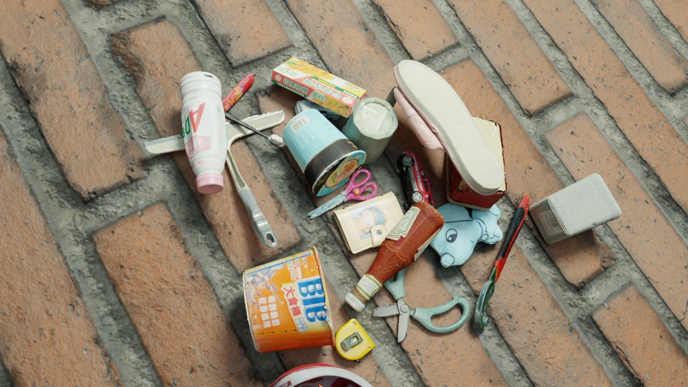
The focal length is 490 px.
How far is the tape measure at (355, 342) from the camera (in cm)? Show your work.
Opposite edges: (340, 327), (363, 356)
Real span across the view: about 5.9 cm
Span in the image = sqrt((363 - 340)^2 + (356 - 327)^2) = 37 px
Depth = focal length * real span / span in the image = 490 * 5.9 / 37 = 78.1 cm
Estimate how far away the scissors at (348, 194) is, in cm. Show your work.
Opposite edges: (310, 219), (367, 169)
Real span across the view: about 13.1 cm
Span in the image = sqrt((367 - 310)^2 + (219 - 169)^2) = 76 px
Depth = focal length * real span / span in the image = 490 * 13.1 / 76 = 84.5 cm
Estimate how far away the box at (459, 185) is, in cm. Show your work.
Opposite edges: (472, 117), (479, 210)
Real span across the view: about 16.6 cm
Span in the image = sqrt((479 - 472)^2 + (210 - 117)^2) = 93 px
Depth = focal length * real span / span in the image = 490 * 16.6 / 93 = 87.5 cm
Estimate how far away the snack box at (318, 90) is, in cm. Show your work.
Opposite edges: (278, 66), (355, 104)
Real span across the view: about 15.4 cm
Span in the image = sqrt((355 - 278)^2 + (104 - 66)^2) = 86 px
Depth = focal length * real span / span in the image = 490 * 15.4 / 86 = 87.7 cm
